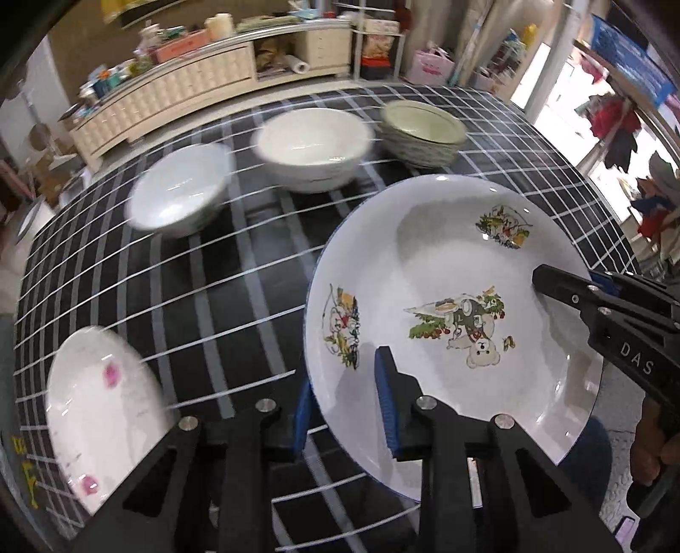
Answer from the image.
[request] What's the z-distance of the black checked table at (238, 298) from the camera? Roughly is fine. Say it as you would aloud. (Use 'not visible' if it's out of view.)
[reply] Twenty-one centimetres.
